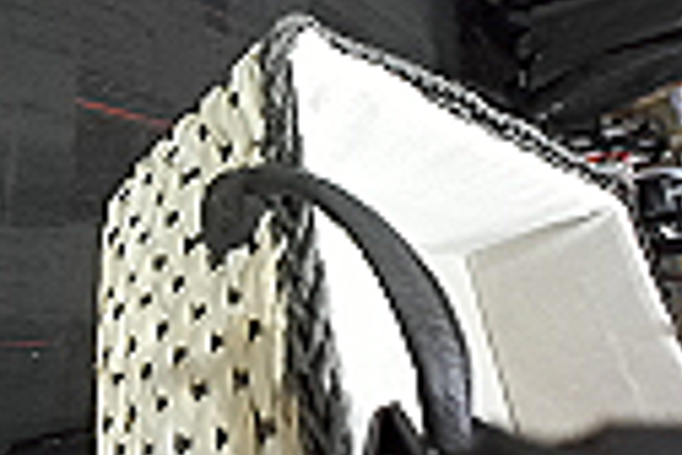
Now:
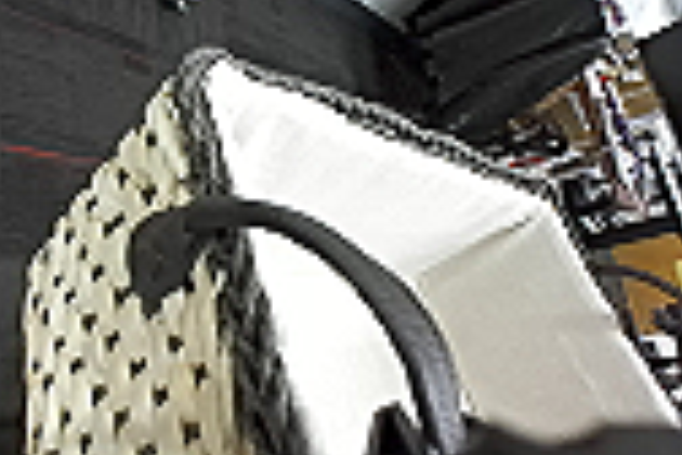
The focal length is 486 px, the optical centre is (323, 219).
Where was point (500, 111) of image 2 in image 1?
[599, 102]
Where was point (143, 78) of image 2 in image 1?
[223, 38]
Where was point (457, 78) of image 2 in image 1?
[553, 61]
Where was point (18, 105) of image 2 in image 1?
[98, 59]
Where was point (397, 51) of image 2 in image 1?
[485, 25]
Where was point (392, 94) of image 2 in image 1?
[473, 72]
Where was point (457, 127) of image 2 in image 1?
[547, 116]
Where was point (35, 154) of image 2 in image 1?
[111, 112]
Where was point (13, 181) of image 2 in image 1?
[88, 140]
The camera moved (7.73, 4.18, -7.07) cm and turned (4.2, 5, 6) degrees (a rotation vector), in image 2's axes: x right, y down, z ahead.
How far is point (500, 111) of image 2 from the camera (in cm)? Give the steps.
Match in image 1: (599, 102)
Lens distortion: small
Without the rotation = (599, 102) rotated by (-4.2, -5, -6) degrees = (531, 119)
Parallax in x = 531 − 500 = 31 px
Pixels from centre = 531 − 323 = 208 px
Depth = (focal length × move right − pixels from centre × move ahead) / parallax = (486 × 7.73 − 208 × (-7.07)) / 31 = (3756.78 − (-1470.56)) / 31 = 5227.34 / 31 = 168.6 cm
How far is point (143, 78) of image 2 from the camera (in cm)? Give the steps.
Match in image 1: (223, 38)
Lens distortion: small
Without the rotation = (223, 38) rotated by (-4.2, -5, -6) degrees = (164, 87)
Parallax in x = 164 − 143 = 21 px
Pixels from centre = 164 − 323 = -159 px
Depth = (focal length × move right − pixels from centre × move ahead) / parallax = (486 × 7.73 − (-159) × (-7.07)) / 21 = (3756.78 − 1124.13) / 21 = 2632.65 / 21 = 125.4 cm
